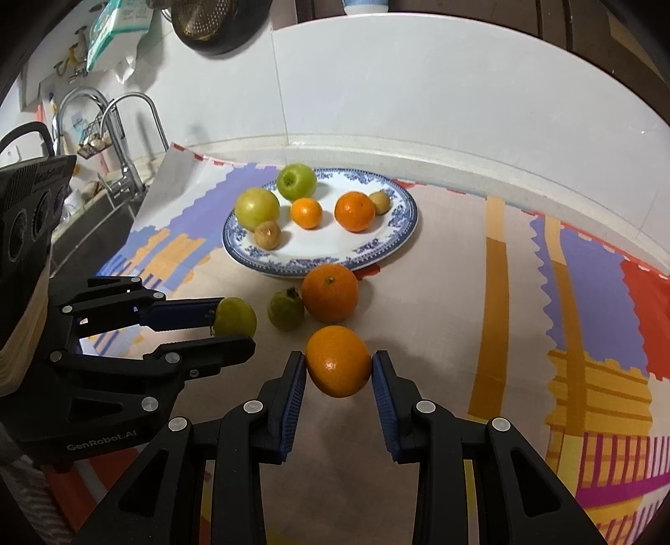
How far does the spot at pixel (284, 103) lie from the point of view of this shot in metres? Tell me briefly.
About 0.316 metres.
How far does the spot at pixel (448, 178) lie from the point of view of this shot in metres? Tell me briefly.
About 0.293 metres.
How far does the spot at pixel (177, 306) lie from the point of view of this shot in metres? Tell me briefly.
About 0.126 metres.
